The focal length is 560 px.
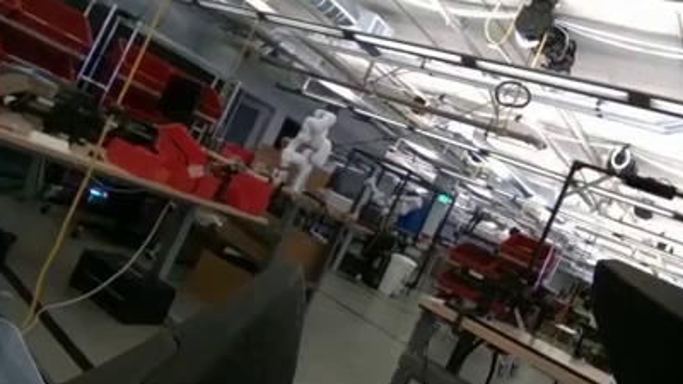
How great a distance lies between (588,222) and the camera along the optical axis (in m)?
3.889

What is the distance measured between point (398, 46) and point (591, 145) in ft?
5.878

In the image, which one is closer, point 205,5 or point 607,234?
point 607,234

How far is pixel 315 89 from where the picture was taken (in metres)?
5.221

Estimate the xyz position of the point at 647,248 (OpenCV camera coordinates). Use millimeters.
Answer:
(2175, 401, 3717)

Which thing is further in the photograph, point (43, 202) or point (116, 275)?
point (43, 202)

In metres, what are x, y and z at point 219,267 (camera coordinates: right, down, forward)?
(-0.798, 0.498, 3.762)

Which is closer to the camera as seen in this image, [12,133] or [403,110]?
[12,133]

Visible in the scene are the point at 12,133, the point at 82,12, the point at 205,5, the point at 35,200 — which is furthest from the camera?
the point at 205,5

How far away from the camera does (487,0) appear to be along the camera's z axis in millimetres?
4135

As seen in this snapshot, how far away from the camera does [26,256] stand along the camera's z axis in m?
3.110

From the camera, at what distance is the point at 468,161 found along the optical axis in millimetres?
5021

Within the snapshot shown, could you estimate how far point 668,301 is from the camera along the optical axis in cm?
8.0

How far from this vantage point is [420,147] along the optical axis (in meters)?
5.173

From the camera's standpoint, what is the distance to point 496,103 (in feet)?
15.200

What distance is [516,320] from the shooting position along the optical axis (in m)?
2.994

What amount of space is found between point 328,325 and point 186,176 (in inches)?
87.46

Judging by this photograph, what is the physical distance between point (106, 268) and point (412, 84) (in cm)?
307.5

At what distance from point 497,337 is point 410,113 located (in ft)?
9.634

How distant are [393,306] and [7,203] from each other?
3481 mm

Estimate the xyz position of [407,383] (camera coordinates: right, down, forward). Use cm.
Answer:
(33.0, 94.4, 271.1)

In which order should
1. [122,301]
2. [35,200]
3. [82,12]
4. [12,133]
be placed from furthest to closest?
[82,12] → [35,200] → [122,301] → [12,133]

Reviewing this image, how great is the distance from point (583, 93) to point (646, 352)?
12.022 feet
